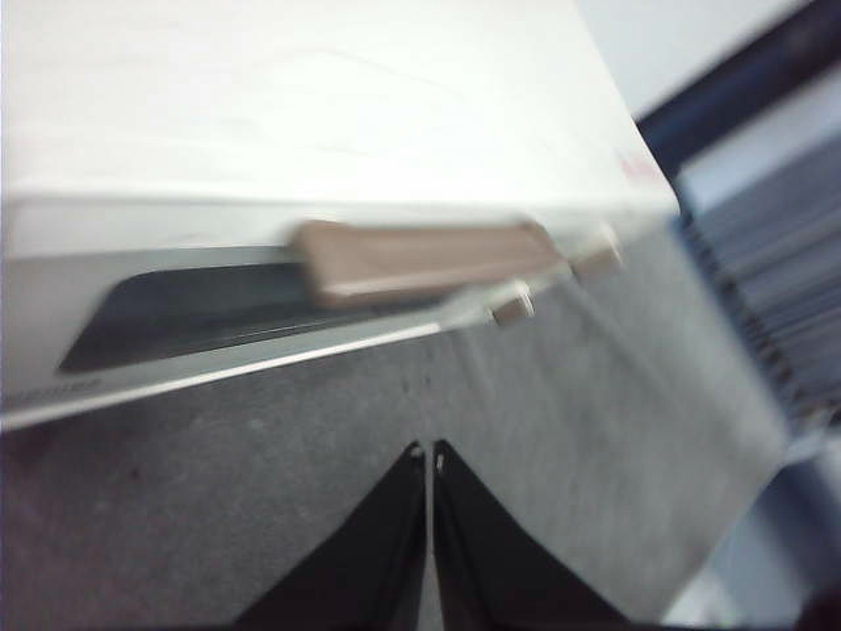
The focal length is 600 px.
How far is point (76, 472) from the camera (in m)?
0.286
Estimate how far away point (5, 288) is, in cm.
15.2
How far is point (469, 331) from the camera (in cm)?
52.1
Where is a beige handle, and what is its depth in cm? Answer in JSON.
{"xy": [422, 259], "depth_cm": 20.9}
